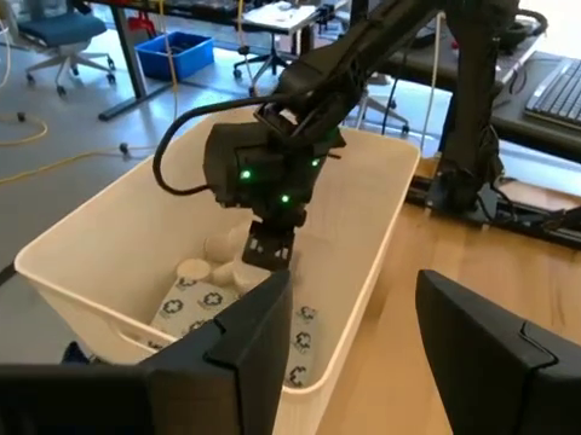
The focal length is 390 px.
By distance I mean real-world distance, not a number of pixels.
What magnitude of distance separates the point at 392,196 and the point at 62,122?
2869 mm

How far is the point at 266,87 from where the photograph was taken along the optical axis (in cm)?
310.6

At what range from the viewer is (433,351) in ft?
0.297

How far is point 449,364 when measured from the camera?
0.268ft

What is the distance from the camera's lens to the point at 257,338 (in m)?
0.068

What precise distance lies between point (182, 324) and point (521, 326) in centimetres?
46.0

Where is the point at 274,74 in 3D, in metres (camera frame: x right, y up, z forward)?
(-0.130, 1.182, 3.250)

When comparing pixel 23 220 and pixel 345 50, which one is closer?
pixel 345 50

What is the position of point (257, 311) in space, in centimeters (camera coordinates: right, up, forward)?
(-0.7, -1.9, 8.0)

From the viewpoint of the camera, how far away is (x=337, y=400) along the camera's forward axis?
47.4 centimetres

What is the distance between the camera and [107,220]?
17.31 inches

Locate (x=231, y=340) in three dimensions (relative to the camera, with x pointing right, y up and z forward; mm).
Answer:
(-10, -21, 67)

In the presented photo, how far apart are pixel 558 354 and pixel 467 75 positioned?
554 millimetres

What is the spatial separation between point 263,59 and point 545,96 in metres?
2.668

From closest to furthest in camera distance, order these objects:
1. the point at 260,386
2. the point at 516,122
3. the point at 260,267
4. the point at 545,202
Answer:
the point at 260,386 → the point at 260,267 → the point at 545,202 → the point at 516,122

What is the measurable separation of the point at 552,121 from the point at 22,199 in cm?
236.8

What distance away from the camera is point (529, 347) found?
2.41 inches

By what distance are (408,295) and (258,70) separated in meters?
2.994

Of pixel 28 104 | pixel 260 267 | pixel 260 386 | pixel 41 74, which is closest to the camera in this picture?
pixel 260 386

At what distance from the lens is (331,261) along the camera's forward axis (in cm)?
63.1

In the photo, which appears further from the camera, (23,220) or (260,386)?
(23,220)

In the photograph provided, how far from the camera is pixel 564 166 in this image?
0.899m

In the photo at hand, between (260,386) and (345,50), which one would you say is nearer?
(260,386)
